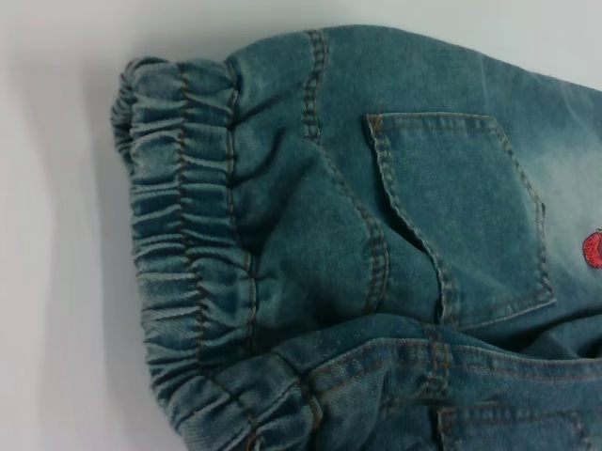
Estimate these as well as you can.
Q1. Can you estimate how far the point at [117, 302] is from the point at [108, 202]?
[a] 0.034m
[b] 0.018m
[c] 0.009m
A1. a

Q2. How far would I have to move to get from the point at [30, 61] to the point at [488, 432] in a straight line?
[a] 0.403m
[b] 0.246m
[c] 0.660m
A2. b

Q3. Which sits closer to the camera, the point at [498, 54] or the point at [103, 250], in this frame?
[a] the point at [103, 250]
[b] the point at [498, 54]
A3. a

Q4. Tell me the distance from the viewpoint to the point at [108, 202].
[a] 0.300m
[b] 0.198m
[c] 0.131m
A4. b

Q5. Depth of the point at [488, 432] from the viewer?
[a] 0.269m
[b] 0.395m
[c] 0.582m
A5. a

